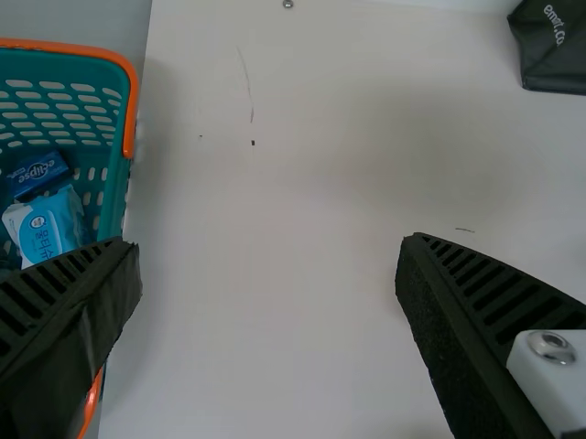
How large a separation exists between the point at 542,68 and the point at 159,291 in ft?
1.72

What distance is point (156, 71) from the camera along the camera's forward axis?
0.41 m

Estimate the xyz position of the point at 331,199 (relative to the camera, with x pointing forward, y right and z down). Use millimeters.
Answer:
(393, 43, -15)

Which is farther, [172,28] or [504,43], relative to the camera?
[504,43]

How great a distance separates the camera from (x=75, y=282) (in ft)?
0.29

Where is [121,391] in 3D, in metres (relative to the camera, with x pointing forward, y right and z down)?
(0.315, -0.153, 0.159)

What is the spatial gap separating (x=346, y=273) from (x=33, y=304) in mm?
316

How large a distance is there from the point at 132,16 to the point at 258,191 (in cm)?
33.5

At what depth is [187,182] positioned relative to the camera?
14.94 inches

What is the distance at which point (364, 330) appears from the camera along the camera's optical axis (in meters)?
0.36

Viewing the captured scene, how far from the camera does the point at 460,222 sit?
15.91 inches

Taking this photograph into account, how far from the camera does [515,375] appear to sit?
0.210 ft

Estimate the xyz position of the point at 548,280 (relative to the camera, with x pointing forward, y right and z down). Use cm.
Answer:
(39.8, 28.7, 7.5)

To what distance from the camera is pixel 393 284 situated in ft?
1.23

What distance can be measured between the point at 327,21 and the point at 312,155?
196mm

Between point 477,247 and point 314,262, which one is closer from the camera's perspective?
point 314,262

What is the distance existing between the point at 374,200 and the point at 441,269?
0.31 metres

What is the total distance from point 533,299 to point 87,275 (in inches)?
4.20

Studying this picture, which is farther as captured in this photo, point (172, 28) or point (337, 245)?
point (172, 28)

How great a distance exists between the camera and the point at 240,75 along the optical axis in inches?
16.77

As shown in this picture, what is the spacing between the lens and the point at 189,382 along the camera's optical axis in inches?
12.76

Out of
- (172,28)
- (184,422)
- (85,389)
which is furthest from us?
(172,28)

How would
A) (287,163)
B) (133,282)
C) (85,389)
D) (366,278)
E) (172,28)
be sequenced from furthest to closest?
(172,28)
(287,163)
(366,278)
(133,282)
(85,389)
